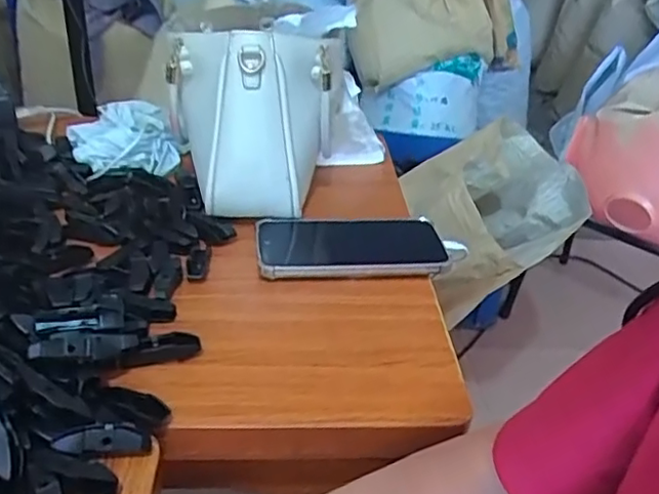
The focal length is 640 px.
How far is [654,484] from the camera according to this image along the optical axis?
23.7 centimetres

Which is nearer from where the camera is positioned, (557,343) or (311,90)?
(311,90)

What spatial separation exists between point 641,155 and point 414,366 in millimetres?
846

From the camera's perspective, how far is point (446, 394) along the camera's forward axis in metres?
0.436

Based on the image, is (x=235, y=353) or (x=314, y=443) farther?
(x=235, y=353)

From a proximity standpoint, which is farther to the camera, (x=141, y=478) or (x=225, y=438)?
(x=225, y=438)

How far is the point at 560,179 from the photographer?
991 millimetres

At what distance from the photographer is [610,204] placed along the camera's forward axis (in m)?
1.179

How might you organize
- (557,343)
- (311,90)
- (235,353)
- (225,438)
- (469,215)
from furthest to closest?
(557,343)
(469,215)
(311,90)
(235,353)
(225,438)

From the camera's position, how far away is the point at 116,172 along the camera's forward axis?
64.3 cm

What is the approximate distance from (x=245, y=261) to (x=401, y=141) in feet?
3.443

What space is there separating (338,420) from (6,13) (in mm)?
1971

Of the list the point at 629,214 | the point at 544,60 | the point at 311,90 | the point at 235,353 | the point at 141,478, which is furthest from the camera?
the point at 544,60

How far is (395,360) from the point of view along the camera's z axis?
465 millimetres

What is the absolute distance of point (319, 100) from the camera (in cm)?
61.6

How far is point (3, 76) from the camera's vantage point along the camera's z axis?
7.107 feet

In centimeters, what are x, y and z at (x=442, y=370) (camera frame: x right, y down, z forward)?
(8.2, 9.0, 45.8)

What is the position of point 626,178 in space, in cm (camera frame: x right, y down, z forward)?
(53.9, -12.4, 113.6)

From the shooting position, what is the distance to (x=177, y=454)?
1.349 feet

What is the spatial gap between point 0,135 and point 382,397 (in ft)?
1.561

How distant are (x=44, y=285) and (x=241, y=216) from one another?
0.638 feet

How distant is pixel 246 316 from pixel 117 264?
11.5cm

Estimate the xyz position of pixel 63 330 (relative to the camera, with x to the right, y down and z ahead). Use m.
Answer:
(-0.171, 0.054, 0.412)
